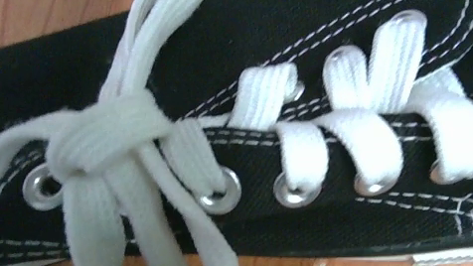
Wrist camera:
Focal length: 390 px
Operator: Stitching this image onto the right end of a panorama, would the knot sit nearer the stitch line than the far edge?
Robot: yes
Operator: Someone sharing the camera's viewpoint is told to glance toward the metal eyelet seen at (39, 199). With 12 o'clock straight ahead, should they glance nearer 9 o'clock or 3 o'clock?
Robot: 9 o'clock
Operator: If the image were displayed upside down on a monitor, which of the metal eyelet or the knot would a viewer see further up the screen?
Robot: the metal eyelet
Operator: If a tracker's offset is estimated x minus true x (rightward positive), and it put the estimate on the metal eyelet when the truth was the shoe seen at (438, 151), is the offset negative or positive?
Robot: negative
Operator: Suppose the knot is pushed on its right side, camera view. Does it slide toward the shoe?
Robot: no
